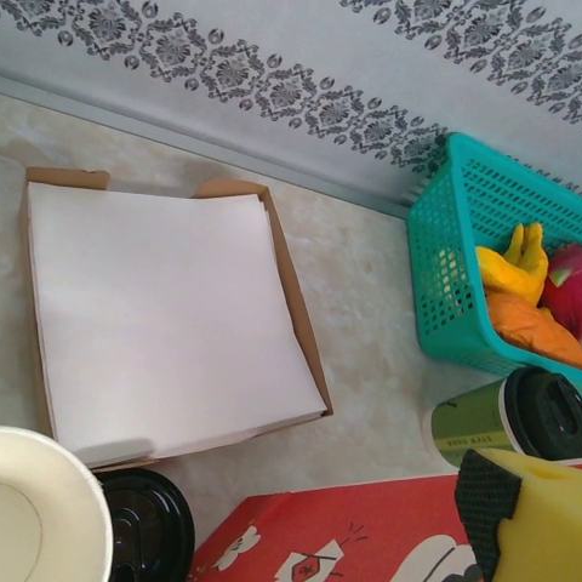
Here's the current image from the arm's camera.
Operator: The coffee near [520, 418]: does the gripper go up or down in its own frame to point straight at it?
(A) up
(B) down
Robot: (B) down
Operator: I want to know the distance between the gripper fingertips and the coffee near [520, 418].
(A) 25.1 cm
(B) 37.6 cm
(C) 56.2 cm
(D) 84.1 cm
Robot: (B) 37.6 cm
